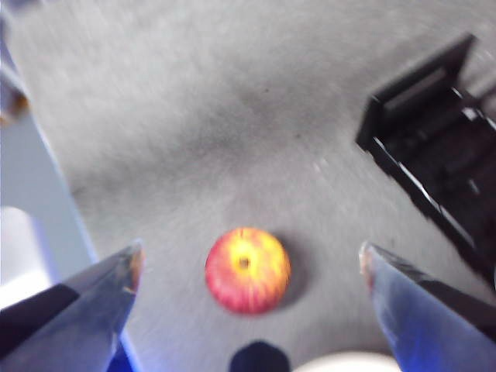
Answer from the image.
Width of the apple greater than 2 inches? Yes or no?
Yes.
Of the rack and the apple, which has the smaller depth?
The apple.
